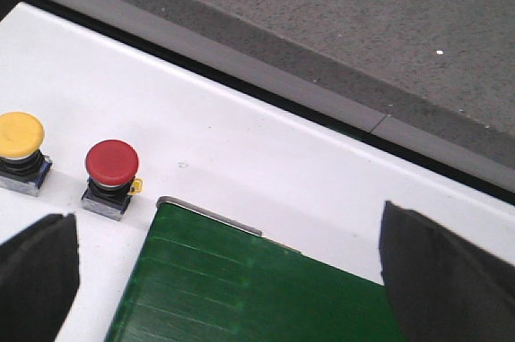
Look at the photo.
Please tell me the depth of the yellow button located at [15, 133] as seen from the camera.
about 31.5 centimetres
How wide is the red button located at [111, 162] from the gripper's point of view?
about 3.7 centimetres
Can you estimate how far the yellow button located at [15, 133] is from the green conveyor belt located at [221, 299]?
about 18.5 centimetres
